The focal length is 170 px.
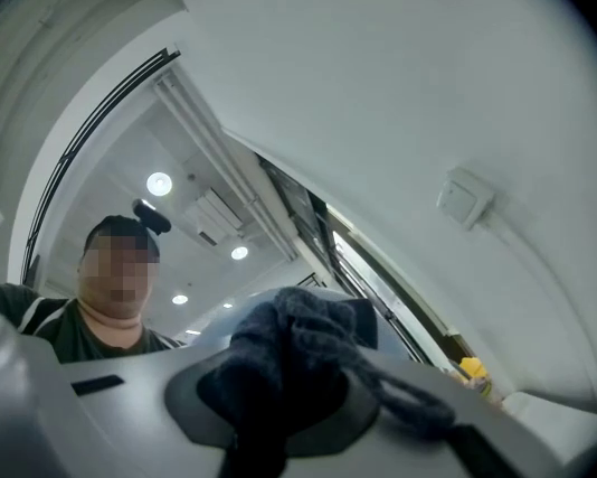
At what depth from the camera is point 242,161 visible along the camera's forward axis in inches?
128.74

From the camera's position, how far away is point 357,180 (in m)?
0.56

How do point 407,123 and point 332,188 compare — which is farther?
point 332,188

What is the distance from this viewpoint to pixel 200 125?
242.9cm

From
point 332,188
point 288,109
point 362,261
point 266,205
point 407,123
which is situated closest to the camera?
point 407,123

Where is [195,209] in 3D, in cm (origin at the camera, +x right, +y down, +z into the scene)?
(-255.9, -75.3, 370.6)

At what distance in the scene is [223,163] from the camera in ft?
10.42

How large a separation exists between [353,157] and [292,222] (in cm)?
459.5

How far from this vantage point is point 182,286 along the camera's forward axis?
15.389 feet

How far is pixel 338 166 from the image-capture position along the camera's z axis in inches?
23.55

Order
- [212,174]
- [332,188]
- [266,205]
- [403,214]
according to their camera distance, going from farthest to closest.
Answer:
[266,205]
[212,174]
[332,188]
[403,214]

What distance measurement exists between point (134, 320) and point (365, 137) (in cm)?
68.5

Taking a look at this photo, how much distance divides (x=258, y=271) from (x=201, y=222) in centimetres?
273.1

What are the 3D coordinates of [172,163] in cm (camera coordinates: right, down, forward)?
(-265.6, -166.2, 288.2)

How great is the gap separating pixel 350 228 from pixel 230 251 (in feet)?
14.00

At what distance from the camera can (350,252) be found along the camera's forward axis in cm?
210.1

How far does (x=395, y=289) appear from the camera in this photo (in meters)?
1.38

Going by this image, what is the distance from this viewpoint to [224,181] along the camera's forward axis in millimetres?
3779

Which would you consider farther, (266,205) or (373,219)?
(266,205)

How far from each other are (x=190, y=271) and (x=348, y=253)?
15.759 feet

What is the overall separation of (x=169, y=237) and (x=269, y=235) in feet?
9.52

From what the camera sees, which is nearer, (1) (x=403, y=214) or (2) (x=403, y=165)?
(2) (x=403, y=165)

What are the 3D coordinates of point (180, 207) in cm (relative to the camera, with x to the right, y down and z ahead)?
(-287.4, -80.4, 352.0)
